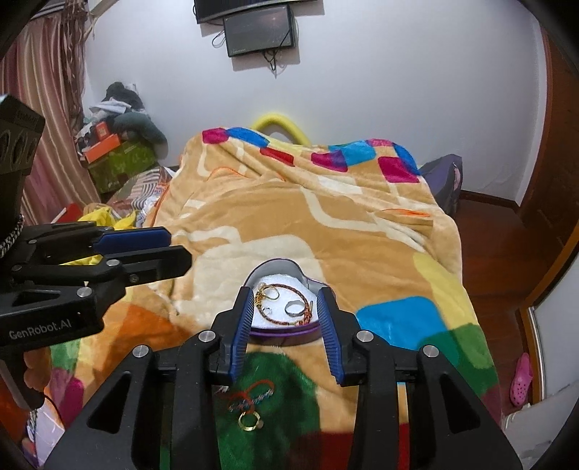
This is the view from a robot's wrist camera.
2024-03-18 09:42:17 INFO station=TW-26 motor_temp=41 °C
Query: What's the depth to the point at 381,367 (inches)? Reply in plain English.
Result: The depth is 2.4 in.
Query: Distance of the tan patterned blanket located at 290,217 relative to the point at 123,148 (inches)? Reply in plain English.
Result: Around 62.9 in, point to point.
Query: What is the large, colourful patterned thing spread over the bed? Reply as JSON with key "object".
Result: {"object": "blanket"}
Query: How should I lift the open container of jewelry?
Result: Keep it level, grip the sides
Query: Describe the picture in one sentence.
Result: A black gripper reaches over a bed with a colourful patterned blanket, where a purple container holds some jewelry and more pieces lie nearby.
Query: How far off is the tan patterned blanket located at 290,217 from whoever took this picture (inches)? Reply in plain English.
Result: Somewhere near 13.3 in.
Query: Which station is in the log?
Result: The station is TW-26.
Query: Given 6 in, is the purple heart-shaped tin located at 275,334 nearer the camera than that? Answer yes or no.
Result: no
